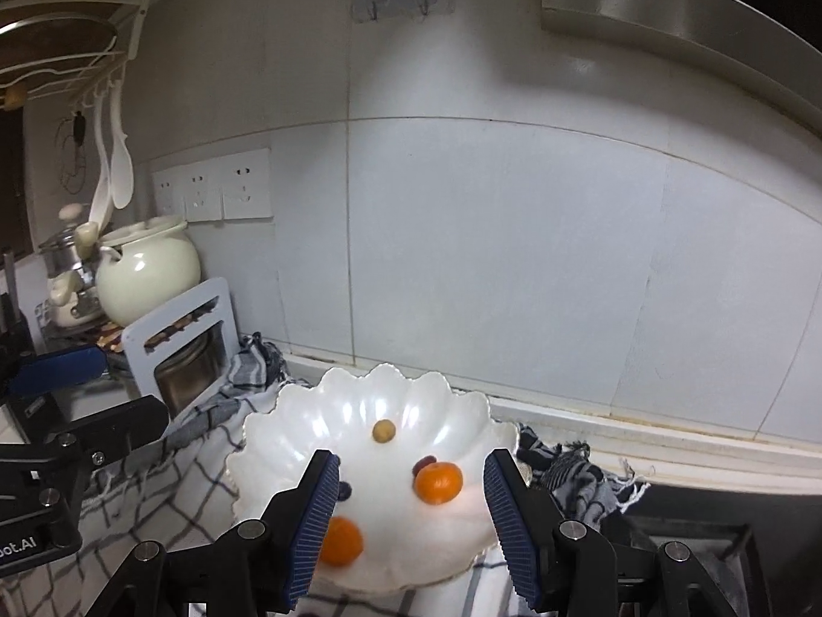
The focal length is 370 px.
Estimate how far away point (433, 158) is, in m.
0.340
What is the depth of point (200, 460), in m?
0.377
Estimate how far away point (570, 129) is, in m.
0.282
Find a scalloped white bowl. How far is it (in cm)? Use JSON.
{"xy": [417, 543], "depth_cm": 31.6}
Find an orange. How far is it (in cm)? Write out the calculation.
Location: (437, 483)
Opposite edges: (432, 463), (445, 502)
Size in the image = √((445 − 432)² + (502 − 463)²) = 41 px
Real size ≈ 4.0 cm
Depth = focal length × real size ÷ size in the image = 370 × 4.0 ÷ 41 = 36.1 cm
